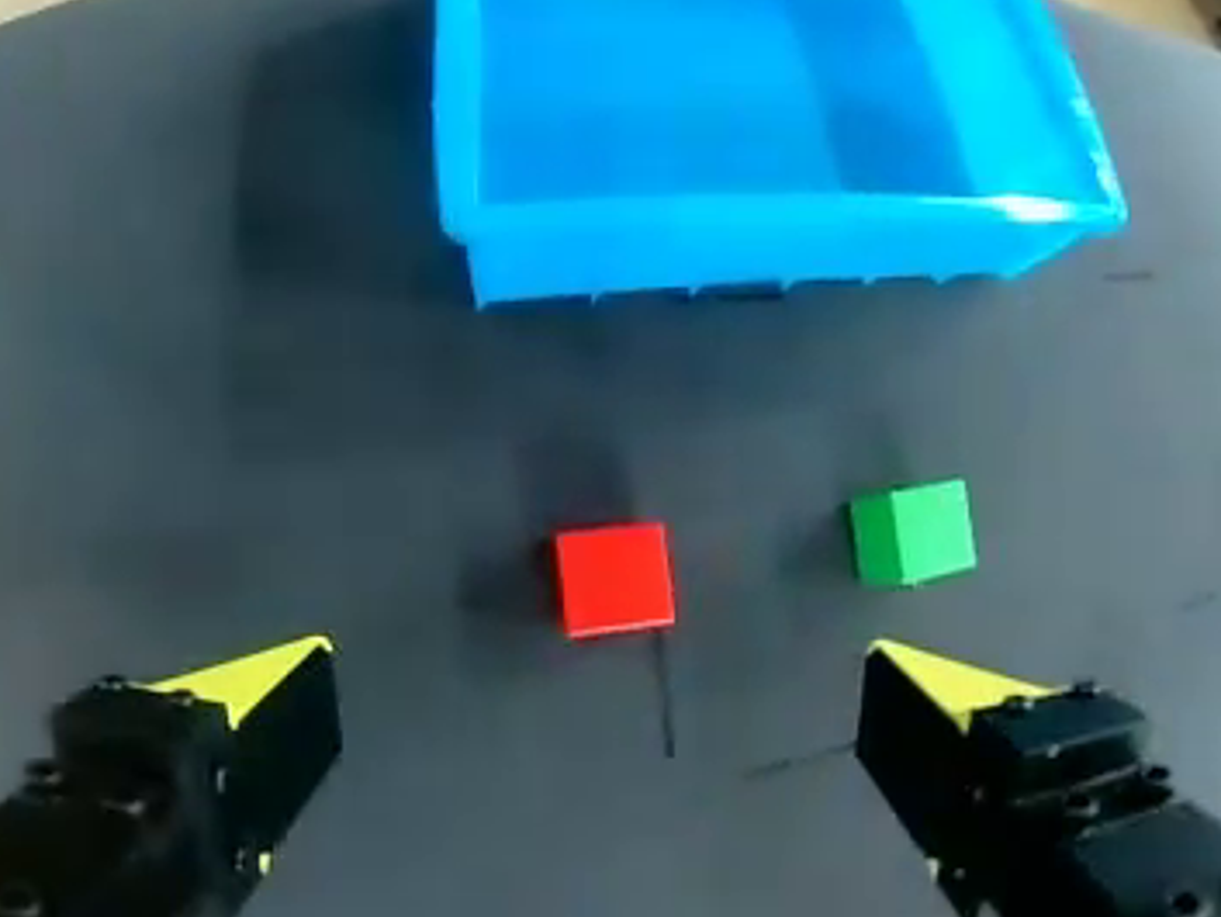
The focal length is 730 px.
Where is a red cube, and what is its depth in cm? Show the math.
Pixel: (613, 579)
Opposite edges: (554, 587), (674, 573)
Size in pixels = √((674 − 554)² + (587 − 573)²) = 121 px
Physical size ≈ 3.4 cm
Depth = focal length × physical size / size in pixels = 730 × 3.4 / 121 = 20.5 cm
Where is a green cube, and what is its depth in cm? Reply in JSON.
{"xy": [911, 531], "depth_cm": 20.8}
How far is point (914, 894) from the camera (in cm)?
20.4
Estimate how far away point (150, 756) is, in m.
0.061
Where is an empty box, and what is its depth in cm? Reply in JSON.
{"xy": [738, 64], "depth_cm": 27.3}
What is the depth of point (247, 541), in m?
0.210
